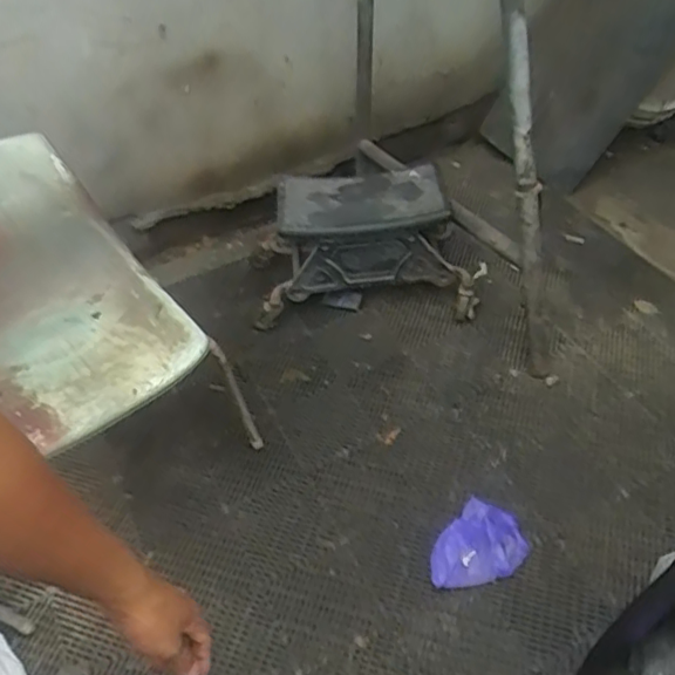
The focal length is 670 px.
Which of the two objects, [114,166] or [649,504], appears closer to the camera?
[649,504]

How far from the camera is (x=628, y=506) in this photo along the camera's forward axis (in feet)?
4.81

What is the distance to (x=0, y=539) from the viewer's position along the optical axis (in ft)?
1.54

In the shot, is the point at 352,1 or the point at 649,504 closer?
the point at 649,504

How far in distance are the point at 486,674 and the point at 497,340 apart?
31.97 inches

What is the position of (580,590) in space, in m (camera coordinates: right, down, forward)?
(0.489, 0.508, 1.344)

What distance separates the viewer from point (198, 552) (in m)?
1.44

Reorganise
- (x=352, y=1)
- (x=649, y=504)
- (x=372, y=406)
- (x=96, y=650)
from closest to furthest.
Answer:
(x=96, y=650), (x=649, y=504), (x=372, y=406), (x=352, y=1)

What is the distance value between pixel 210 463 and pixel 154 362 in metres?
0.43

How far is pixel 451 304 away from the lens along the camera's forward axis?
5.922 feet

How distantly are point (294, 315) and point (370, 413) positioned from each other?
0.38 m

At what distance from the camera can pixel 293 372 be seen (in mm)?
1783

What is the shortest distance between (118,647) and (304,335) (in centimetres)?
87.8

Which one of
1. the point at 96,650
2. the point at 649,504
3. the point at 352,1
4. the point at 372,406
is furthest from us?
the point at 352,1

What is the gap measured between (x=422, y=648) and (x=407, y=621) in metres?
0.06

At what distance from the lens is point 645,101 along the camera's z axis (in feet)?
6.62

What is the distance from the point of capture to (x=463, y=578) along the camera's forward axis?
1.38 meters

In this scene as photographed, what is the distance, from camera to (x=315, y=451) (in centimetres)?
160.3

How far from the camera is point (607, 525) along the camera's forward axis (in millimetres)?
1439

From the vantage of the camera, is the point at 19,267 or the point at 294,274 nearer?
the point at 19,267

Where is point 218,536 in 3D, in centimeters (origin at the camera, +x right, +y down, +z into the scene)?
(-26.3, 43.8, 147.5)

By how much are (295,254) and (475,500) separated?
88.8 centimetres

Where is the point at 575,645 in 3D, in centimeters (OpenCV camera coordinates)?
(45.3, 58.5, 127.0)
